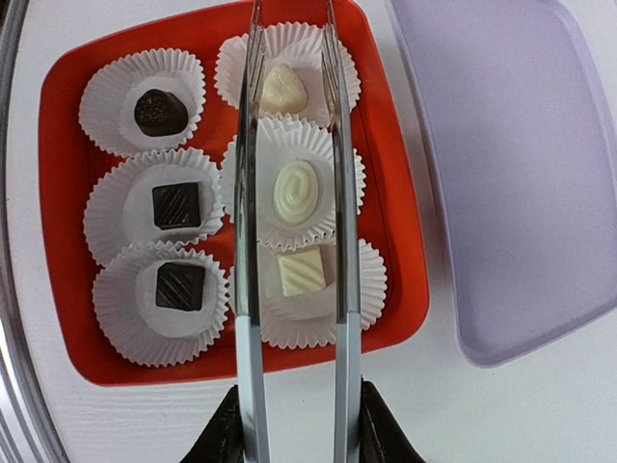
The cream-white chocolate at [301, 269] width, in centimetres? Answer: Probably around 2.4 centimetres.
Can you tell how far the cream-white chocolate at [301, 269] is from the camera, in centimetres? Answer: Maybe 18.2 centimetres.
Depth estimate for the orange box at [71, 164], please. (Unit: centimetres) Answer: Maybe 16.6 centimetres.
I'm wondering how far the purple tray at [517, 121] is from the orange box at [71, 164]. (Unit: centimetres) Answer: Roughly 31.1 centimetres in a straight line.
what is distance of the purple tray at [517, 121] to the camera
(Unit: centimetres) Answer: I'd estimate 20.8 centimetres.
